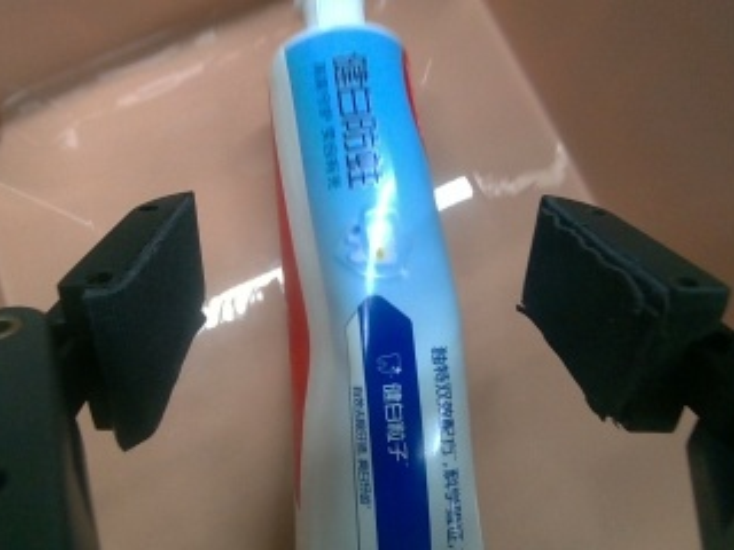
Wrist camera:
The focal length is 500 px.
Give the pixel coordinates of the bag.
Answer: The camera can't see the bag from here.
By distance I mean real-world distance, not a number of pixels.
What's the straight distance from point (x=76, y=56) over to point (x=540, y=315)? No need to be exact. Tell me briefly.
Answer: 156mm or so.
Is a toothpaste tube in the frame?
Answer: Yep.
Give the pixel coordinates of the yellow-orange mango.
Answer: There isn't a yellow-orange mango in this view.
